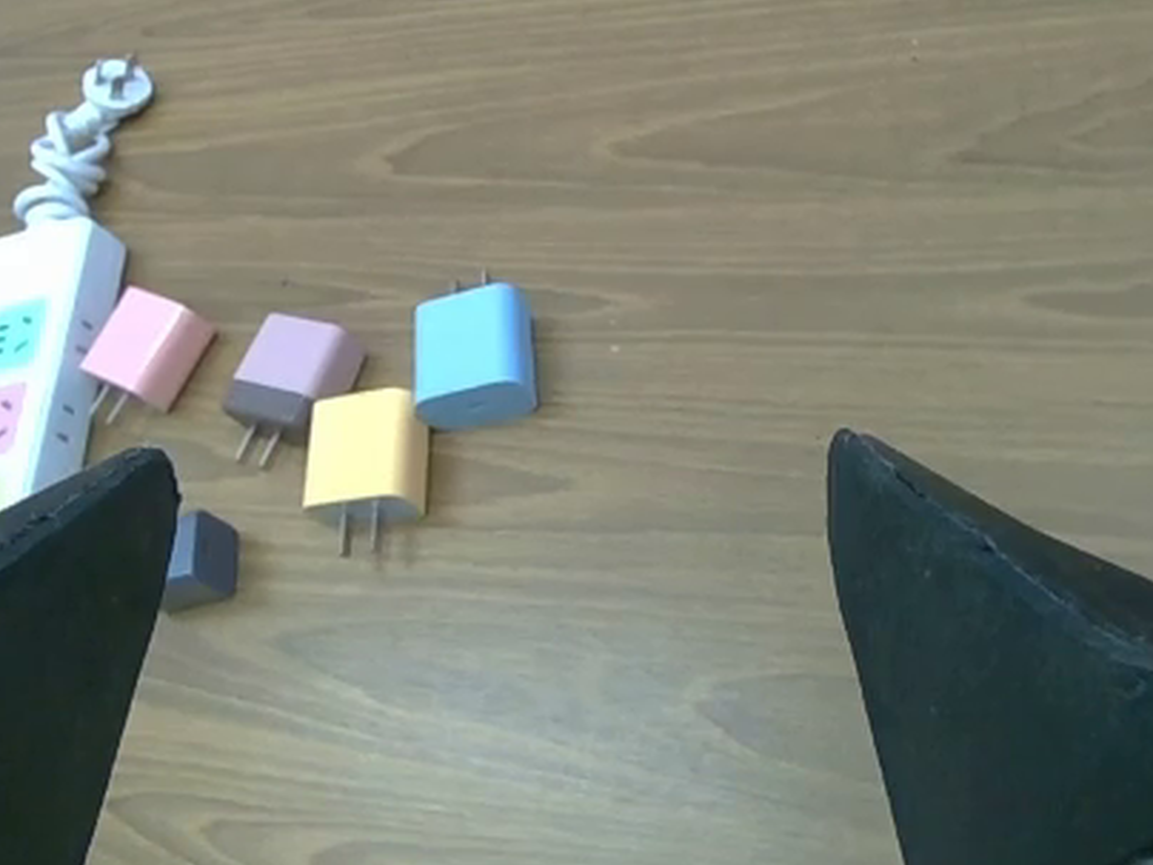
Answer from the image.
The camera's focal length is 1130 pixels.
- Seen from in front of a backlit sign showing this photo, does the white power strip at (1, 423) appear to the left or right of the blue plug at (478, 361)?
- left
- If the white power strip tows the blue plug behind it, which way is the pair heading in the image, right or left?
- left
